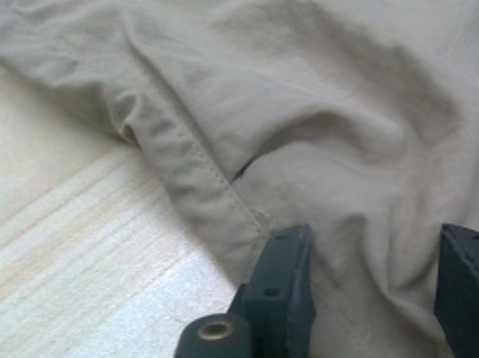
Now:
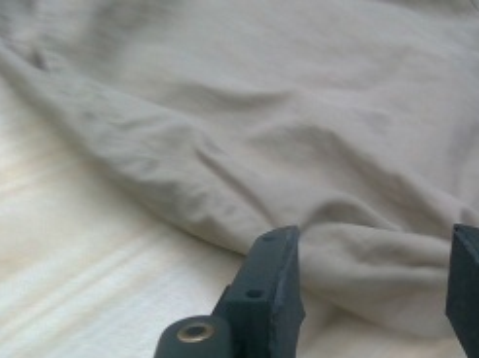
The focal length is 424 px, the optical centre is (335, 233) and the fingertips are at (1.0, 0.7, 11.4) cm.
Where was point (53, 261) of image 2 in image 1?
out of view
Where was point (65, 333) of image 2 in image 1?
[13, 281]
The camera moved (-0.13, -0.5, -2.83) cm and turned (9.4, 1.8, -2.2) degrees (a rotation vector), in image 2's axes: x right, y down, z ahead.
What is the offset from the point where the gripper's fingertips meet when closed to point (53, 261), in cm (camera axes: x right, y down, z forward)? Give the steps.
In image 1: out of view, so can't triangulate
Depth ≈ 13.3 cm
Right of the camera = (x - centre x) · depth / focal length = (53 - 335) · 13.3 / 424 = -8.8 cm
Down from the camera = (y - centre y) · depth / focal length = (261 - 233) · 13.3 / 424 = 0.9 cm
From the fingertips = (right, down, depth) - fingertips = (-8.8, 0.9, 13.3) - (1.0, 0.7, 11.4) = (-9.8, 0.2, 1.9) cm
Is that point where the fingertips would close? no
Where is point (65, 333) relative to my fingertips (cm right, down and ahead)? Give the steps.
In image 1: (13, 281)
Lens distortion: small
Without the rotation = (13, 281) rotated by (-9.4, -1.8, 2.2) degrees = (-22, 342)
Parallax in x = -22 - 65 = -87 px
Pixels from centre = -22 - 335 = -357 px
Depth = (focal length · move right - pixels from centre · move ahead) / parallax = (424 · (-0.13) - (-357) · (-2.83)) / (-87) = (-55.12 - 1010.31) / (-87) = -1065.43 / (-87) = 12.2 cm
Right of the camera = (x - centre x) · depth / focal length = (65 - 335) · 12.2 / 424 = -7.8 cm
Down from the camera = (y - centre y) · depth / focal length = (333 - 233) · 12.2 / 424 = 2.9 cm
From the fingertips = (right, down, depth) - fingertips = (-7.8, 2.9, 12.2) - (1.0, 0.7, 11.4) = (-8.8, 2.2, 0.8) cm
Is that point where the fingertips would close? no
